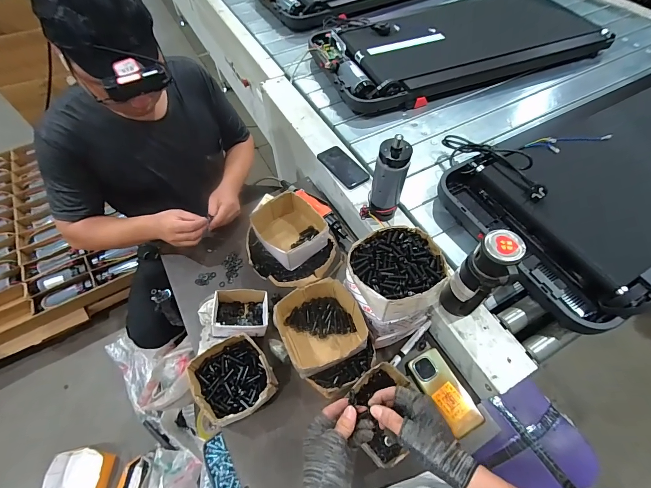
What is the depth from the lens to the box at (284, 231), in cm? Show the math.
Edge pixels: (269, 200), (312, 256)
Physical size parallel to the image plane ≈ 17.2 cm
Apparent size = √((312 − 269)² + (256 − 200)²) = 71 px
Focal length ≈ 320 px
Distance = focal length × physical size ÷ apparent size = 320 × 17.2 ÷ 71 = 77.5 cm
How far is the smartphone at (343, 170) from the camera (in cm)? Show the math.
Edge pixels: (326, 150), (361, 184)
Physical size parallel to the image plane ≈ 14.3 cm
Apparent size = √((361 − 326)² + (184 − 150)²) = 49 px
Distance = focal length × physical size ÷ apparent size = 320 × 14.3 ÷ 49 = 93.4 cm
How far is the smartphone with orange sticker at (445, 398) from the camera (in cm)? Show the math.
Edge pixels: (418, 355), (472, 431)
Physical size parallel to the image plane ≈ 19.4 cm
Apparent size = √((472 − 418)² + (431 − 355)²) = 93 px
Distance = focal length × physical size ÷ apparent size = 320 × 19.4 ÷ 93 = 66.8 cm
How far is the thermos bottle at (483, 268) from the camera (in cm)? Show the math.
Edge pixels: (518, 235), (451, 314)
Physical size parallel to the image plane ≈ 19.5 cm
Apparent size = √((518 − 451)² + (314 − 235)²) = 104 px
Distance = focal length × physical size ÷ apparent size = 320 × 19.5 ÷ 104 = 60.0 cm
